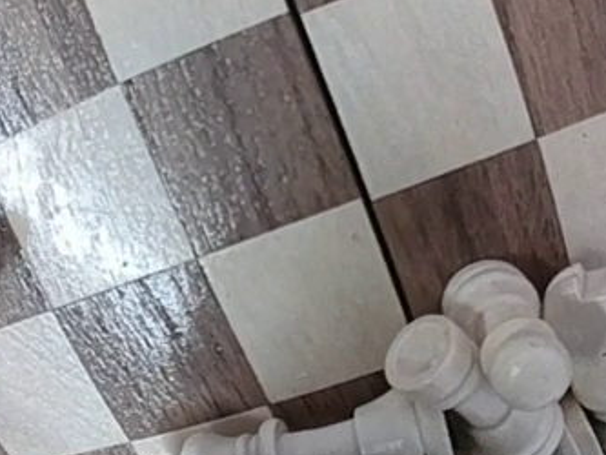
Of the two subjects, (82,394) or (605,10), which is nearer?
(605,10)

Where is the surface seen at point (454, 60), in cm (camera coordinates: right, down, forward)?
(2.3, -2.5, 9.0)

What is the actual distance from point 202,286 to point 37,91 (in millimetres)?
42

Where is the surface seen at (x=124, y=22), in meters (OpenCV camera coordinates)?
(-0.027, -0.031, 0.089)

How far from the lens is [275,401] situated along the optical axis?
0.110 meters

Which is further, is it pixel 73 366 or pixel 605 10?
pixel 73 366

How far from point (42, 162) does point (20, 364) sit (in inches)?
1.61

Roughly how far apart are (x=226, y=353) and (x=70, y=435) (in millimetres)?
40

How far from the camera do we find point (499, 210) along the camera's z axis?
9.7 centimetres

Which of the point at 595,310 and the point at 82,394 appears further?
the point at 82,394

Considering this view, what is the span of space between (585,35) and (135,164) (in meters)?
0.074

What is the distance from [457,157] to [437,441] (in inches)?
1.74

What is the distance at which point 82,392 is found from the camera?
0.365 ft

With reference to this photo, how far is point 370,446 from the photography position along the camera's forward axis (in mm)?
94

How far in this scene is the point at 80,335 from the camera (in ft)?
0.351

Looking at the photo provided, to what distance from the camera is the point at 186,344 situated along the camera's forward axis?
4.19 inches

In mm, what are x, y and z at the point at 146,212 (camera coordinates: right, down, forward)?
(-25, -2, 99)

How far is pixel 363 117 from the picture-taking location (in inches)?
3.66

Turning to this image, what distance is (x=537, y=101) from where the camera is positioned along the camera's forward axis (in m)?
0.091

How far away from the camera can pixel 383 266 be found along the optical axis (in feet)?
0.330

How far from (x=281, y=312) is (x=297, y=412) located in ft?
0.068
